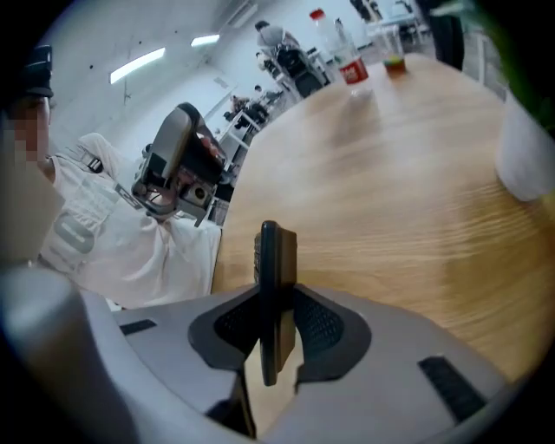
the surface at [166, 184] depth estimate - 15 cm
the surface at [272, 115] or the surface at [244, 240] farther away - The surface at [272, 115]
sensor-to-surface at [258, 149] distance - 48 cm
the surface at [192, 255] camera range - 35 cm
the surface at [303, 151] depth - 28 cm
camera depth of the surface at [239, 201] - 42 cm
